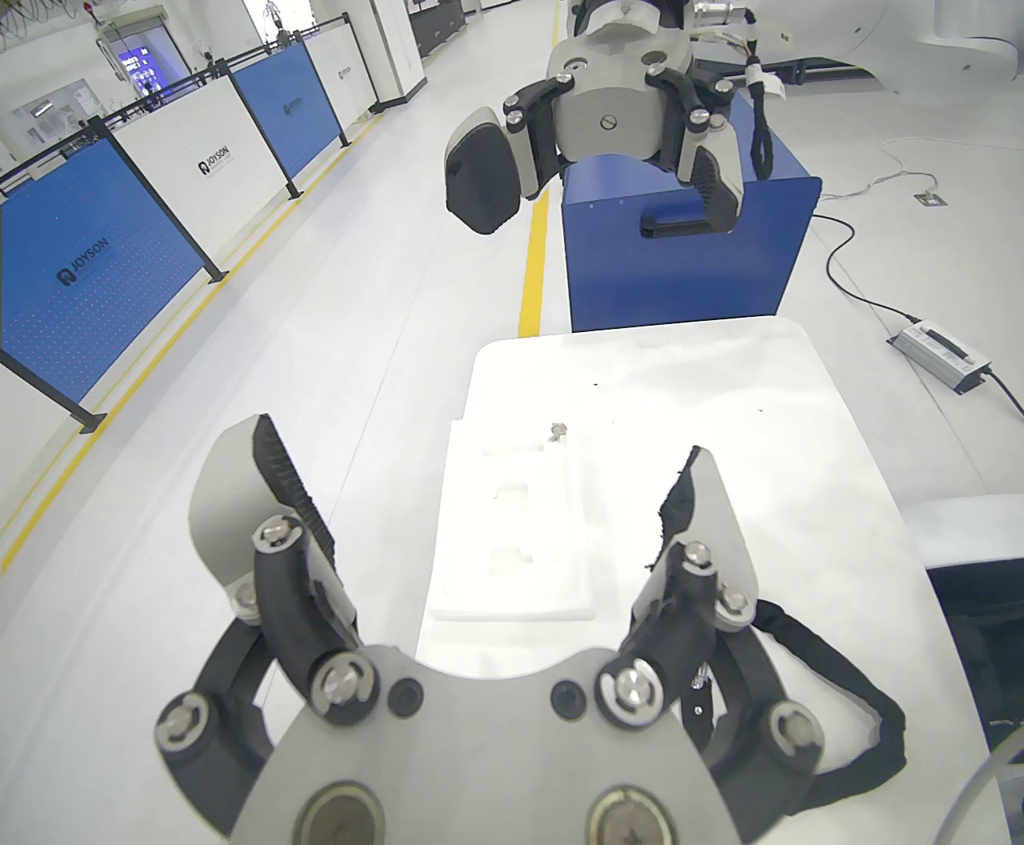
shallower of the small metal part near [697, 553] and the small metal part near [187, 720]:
The small metal part near [187, 720]
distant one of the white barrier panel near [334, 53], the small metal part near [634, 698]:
The white barrier panel
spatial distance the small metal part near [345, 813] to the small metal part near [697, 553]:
8 centimeters
